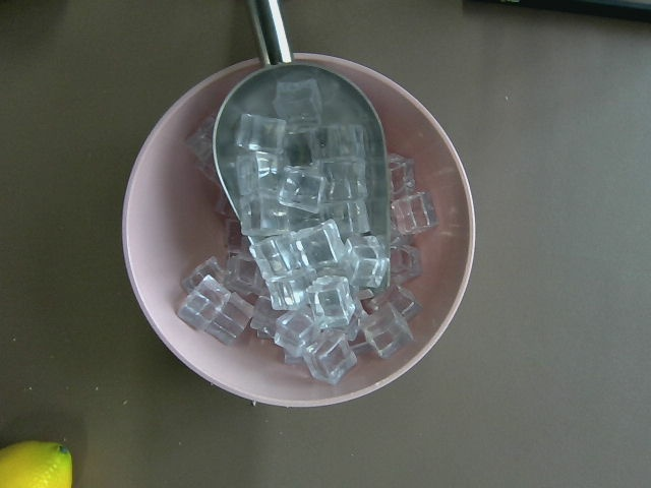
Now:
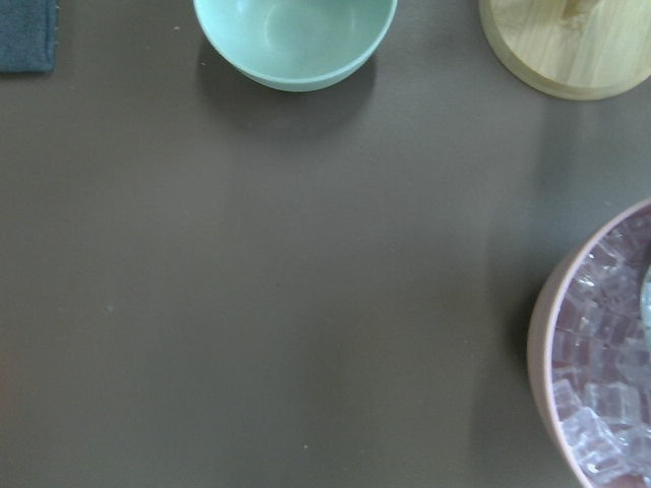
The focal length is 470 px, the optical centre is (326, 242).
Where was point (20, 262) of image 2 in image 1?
out of view
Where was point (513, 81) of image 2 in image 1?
out of view
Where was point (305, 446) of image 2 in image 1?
[16, 340]
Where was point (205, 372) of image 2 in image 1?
out of view
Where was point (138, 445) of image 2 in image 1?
out of view
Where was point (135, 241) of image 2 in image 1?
out of view
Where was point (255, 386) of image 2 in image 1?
out of view
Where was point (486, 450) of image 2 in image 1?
hidden
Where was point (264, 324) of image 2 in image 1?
out of view
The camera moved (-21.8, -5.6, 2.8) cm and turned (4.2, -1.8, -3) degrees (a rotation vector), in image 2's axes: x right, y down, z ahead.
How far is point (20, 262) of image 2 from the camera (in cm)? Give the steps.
In image 1: out of view, so can't triangulate
Depth by eye ≈ 34.9 cm
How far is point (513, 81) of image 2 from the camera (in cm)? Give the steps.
In image 1: out of view, so can't triangulate
Depth by eye ≈ 35.8 cm
